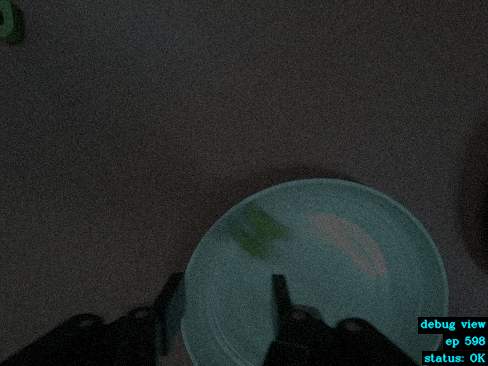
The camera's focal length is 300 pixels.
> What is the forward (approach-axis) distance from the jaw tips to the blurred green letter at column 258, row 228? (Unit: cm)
That'd be 6.3 cm.
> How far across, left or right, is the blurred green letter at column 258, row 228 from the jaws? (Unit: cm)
Should be 1.9 cm to the right.
